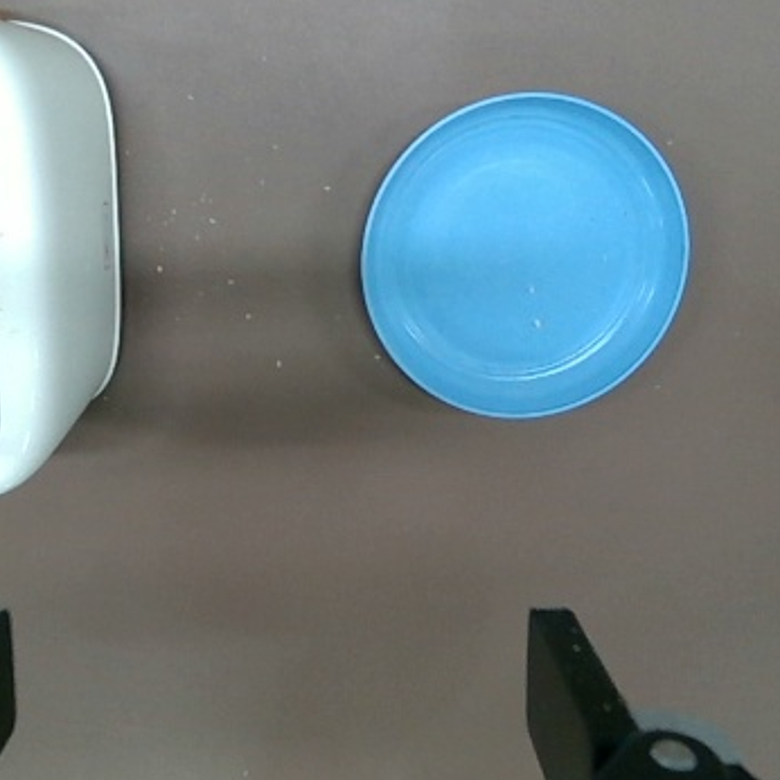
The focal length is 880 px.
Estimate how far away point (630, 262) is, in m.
0.55
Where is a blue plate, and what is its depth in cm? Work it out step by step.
Pixel: (528, 240)
Endpoints: (361, 254), (688, 254)
Apparent span = 688 - 361 = 327 px
True span ≈ 19.9 cm
Distance = focal length * true span / apparent span = 880 * 19.9 / 327 = 53.6 cm
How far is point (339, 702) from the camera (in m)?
0.62
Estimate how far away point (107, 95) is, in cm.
50.6
